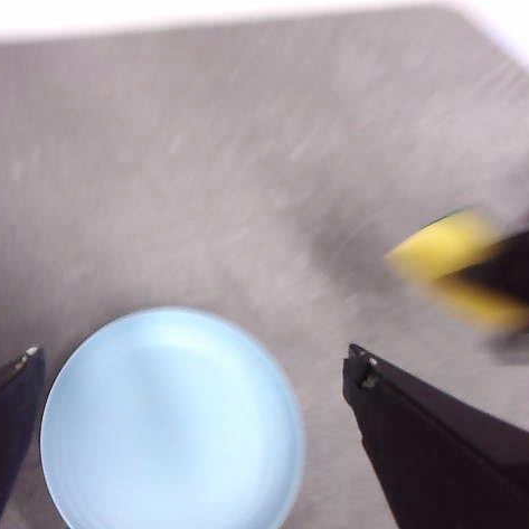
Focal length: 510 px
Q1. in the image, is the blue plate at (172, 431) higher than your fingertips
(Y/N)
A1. N.

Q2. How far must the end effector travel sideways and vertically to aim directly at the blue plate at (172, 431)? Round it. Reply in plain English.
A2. The gripper is lined up with the blue plate once it moves 1 inch to the left and 8 inches down.

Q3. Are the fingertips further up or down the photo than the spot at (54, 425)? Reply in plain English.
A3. In the photo, the fingertips appear further up.

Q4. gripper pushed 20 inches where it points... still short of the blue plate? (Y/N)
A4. N.

